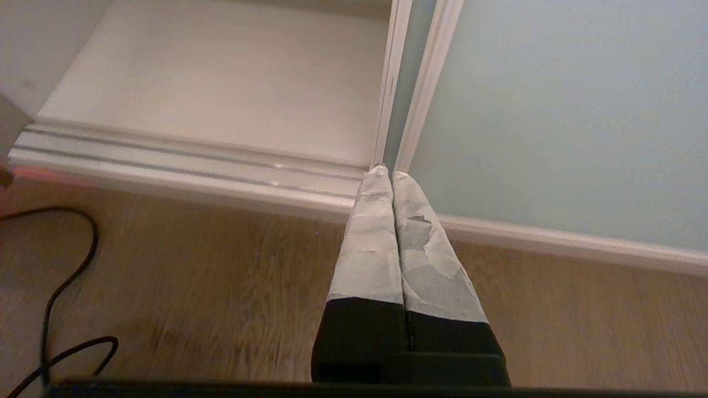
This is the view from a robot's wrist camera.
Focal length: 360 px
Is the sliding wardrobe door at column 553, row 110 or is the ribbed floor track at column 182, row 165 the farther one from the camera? The ribbed floor track, I'd say.
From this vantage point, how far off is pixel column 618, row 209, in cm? 56.0 centimeters or so.
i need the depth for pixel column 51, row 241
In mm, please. Approximately 686 millimeters.
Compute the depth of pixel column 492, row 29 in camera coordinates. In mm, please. It's about 316 millimeters away.
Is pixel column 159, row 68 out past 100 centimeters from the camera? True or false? False
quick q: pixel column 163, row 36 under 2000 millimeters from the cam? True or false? True
